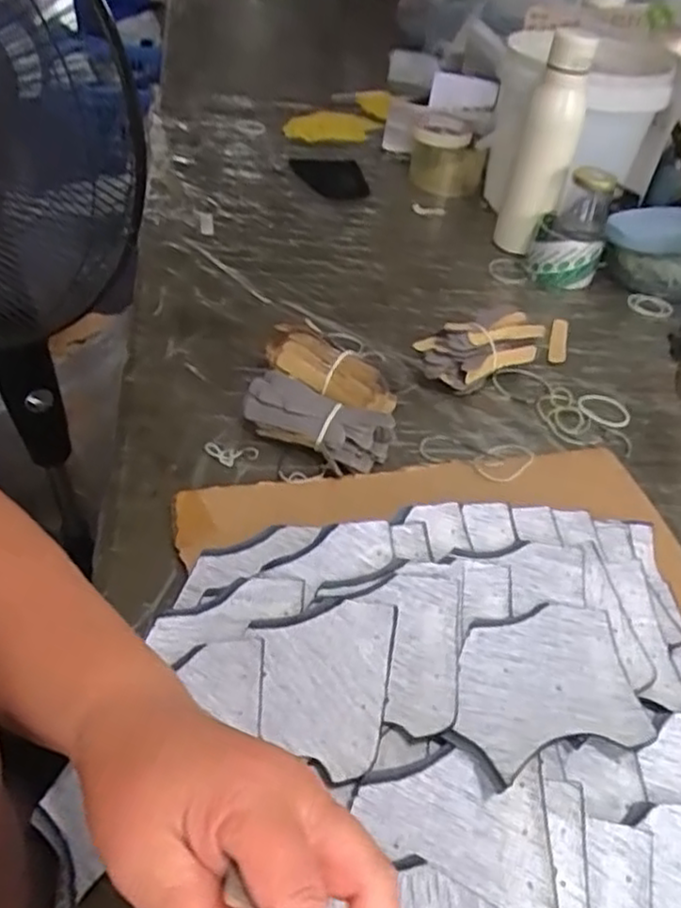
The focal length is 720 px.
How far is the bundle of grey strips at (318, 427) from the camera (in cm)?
58.3
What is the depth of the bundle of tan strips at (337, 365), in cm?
62.2
